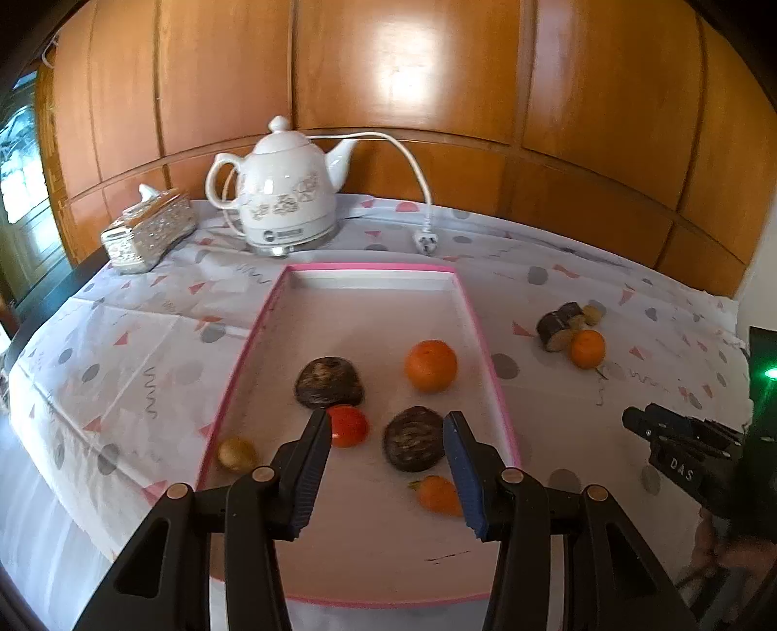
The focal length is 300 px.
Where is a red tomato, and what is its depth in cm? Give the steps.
Location: (349, 423)
Edges: (345, 404), (352, 446)
Apparent size = sqrt((352 - 345)**2 + (446 - 404)**2) = 43 px
True size ~ 2.7 cm
Distance = focal length * true size / apparent size = 300 * 2.7 / 43 = 18.8 cm
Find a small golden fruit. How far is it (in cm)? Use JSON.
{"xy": [236, 454], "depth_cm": 15.4}
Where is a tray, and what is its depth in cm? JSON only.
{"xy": [370, 548], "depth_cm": 14.0}
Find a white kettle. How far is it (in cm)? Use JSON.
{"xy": [287, 180], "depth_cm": 32.9}
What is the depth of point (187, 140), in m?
0.439
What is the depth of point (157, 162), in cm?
47.4
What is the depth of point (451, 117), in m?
0.372
